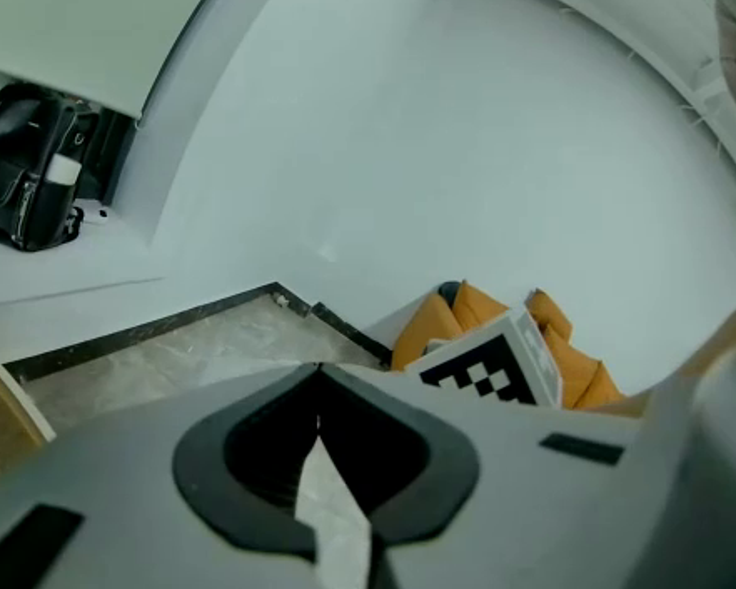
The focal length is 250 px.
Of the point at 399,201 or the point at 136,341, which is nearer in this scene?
the point at 136,341

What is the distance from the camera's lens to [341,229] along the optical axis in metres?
1.396

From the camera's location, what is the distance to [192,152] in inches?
16.62

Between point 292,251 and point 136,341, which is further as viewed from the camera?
point 292,251

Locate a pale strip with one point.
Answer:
[336,533]

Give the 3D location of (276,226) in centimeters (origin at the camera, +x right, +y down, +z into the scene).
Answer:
(-40.0, -29.6, 102.7)

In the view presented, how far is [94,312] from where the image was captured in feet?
1.339

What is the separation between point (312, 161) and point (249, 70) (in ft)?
1.871

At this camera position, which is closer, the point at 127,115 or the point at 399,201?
the point at 127,115

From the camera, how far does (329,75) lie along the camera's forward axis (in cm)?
67.6

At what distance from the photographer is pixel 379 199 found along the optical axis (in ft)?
4.378

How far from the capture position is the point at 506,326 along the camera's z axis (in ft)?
0.422

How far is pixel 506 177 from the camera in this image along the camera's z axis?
4.087 ft

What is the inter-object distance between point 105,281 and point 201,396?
62.7cm

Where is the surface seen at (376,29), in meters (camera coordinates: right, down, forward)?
(0.094, -1.075, 0.707)

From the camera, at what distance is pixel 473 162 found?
48.81 inches

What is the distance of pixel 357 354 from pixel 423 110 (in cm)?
144.8

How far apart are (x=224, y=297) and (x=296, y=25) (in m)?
1.038
